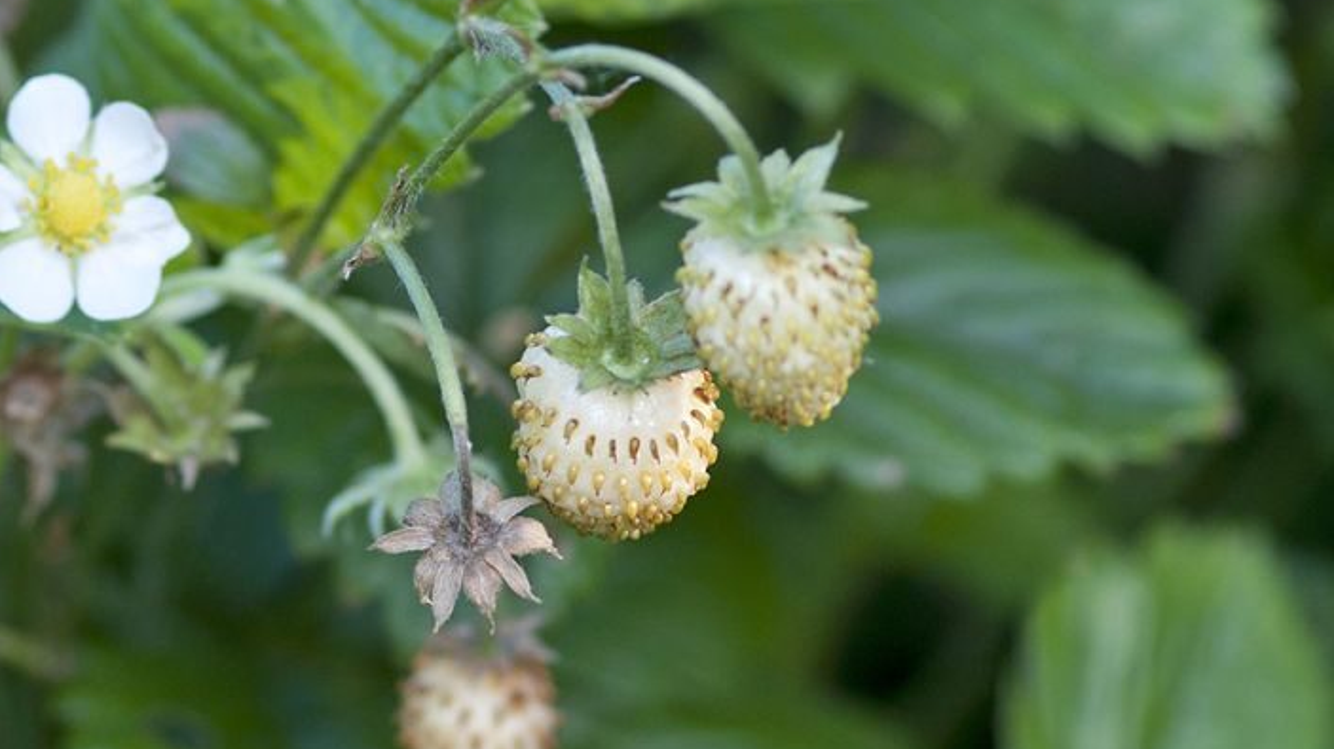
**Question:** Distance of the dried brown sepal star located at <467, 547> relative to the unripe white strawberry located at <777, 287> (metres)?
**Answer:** roughly 0.025 m

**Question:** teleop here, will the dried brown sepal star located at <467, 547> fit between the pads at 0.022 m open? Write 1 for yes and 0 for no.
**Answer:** 1

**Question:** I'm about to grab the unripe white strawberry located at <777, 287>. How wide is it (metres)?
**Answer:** roughly 0.012 m

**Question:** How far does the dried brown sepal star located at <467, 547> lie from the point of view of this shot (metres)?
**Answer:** roughly 0.221 m

